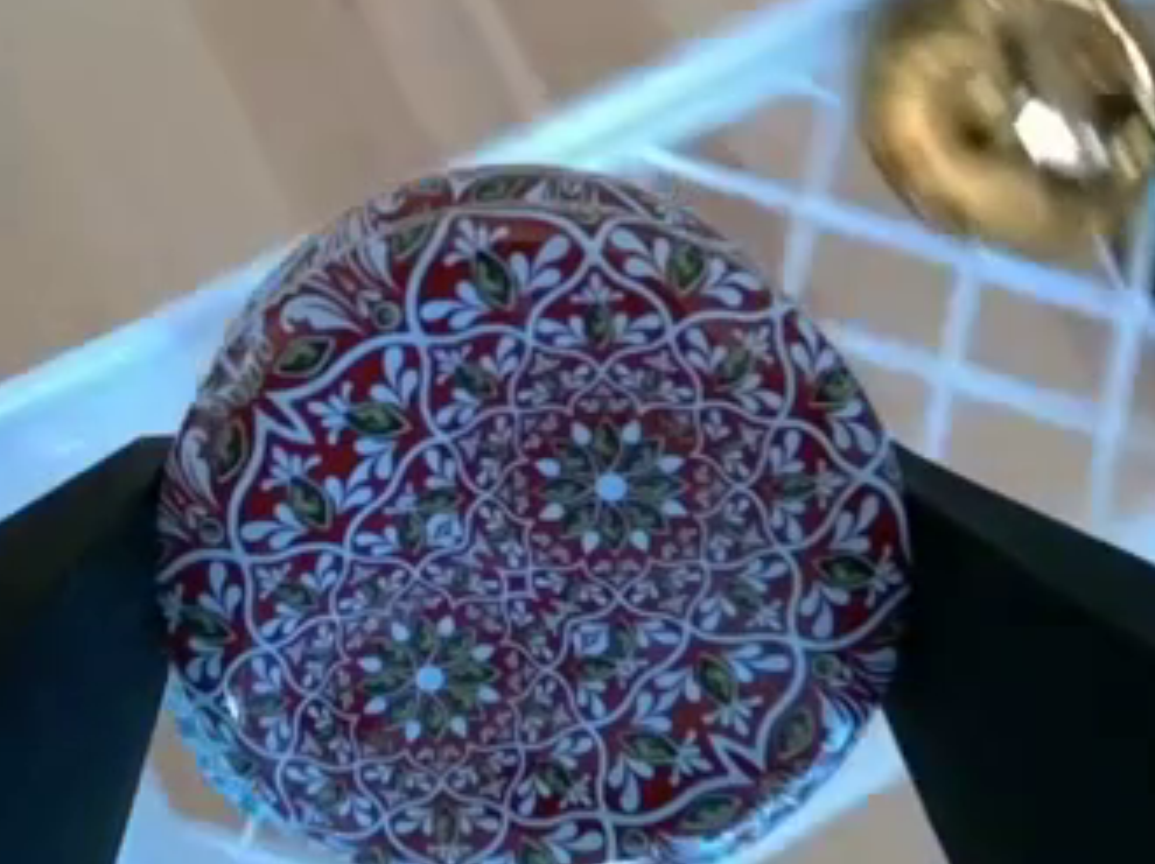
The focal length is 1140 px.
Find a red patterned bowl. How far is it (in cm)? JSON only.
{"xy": [533, 578], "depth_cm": 8.9}
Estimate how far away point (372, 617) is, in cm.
9.0
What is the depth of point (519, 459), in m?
0.088
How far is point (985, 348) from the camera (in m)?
0.381
